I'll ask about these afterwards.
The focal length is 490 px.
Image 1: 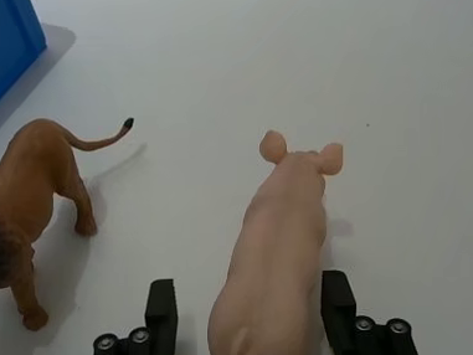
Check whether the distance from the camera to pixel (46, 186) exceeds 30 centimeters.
no
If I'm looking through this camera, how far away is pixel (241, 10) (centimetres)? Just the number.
32
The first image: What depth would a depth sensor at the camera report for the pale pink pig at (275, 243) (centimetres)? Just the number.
16
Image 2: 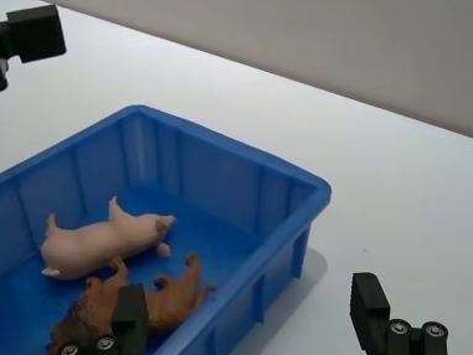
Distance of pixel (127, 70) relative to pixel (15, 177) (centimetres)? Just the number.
32
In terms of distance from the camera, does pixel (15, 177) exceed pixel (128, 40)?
no
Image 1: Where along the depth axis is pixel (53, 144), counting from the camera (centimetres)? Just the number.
19
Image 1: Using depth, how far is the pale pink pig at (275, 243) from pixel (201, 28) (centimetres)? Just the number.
19
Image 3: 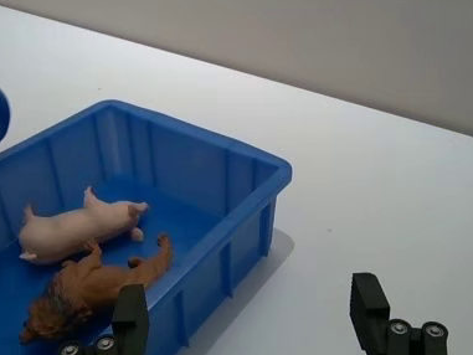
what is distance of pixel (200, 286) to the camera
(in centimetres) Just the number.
29
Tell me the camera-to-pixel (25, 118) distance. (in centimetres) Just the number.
53
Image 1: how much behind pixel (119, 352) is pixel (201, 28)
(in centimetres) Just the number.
16
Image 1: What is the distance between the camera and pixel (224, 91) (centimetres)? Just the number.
27
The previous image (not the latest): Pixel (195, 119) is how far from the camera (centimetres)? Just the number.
52
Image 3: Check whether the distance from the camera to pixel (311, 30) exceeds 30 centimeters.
yes
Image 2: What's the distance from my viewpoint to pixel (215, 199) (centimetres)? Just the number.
38
